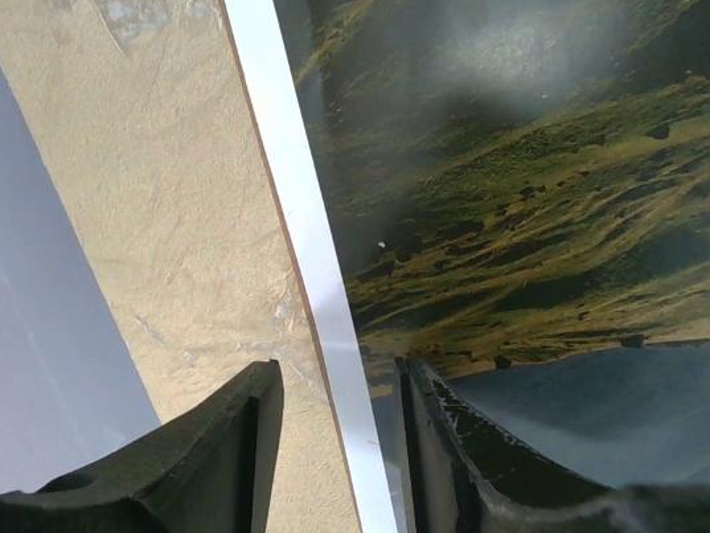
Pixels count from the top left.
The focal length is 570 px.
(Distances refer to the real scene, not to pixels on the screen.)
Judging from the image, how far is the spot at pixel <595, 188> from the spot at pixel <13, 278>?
8.2 inches
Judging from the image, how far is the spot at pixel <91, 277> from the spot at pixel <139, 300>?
0.8 inches
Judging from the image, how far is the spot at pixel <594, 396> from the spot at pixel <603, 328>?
0.7 inches
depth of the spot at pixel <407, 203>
5.3 inches
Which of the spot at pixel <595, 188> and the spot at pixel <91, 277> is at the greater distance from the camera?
The spot at pixel <91, 277>
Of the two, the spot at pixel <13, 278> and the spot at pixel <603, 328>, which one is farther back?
The spot at pixel <13, 278>
